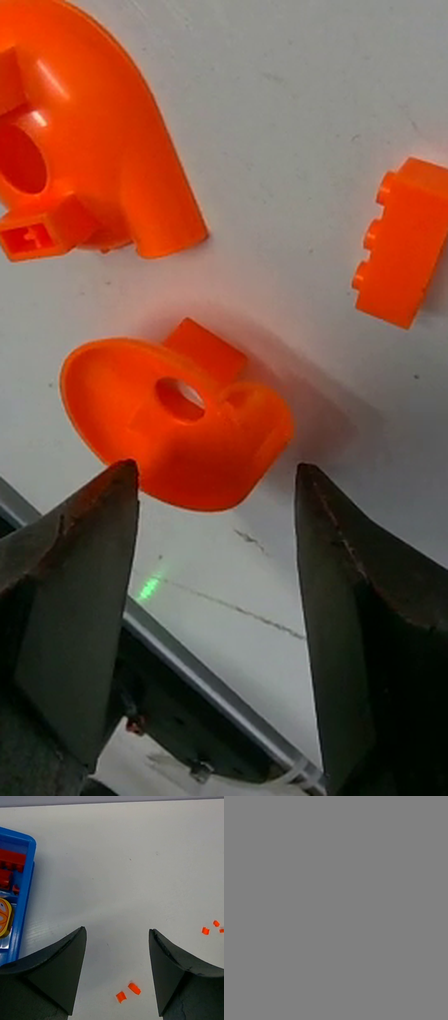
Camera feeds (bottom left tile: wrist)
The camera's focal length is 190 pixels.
Checking: how far is the bin located at 26,889 from my camera right now? -> 27.4 cm
So how far away from us is point 92,921 in this picture? -> 38.6 cm
Please tell me whether point 193,830 or point 26,891 is farther from the camera. -> point 193,830
Q: distance between the bin located at 26,889 and point 185,805? -> 52.3 cm
Which is closer to the camera if you compare point 129,816 and point 185,805? -> point 129,816
Estimate depth: point 213,807. -> 59.3 cm
What distance separates point 37,813 from the camera? -> 38.5 cm
Estimate how far point 37,813 lies from point 92,921 in the physical scene. -> 24.5 cm
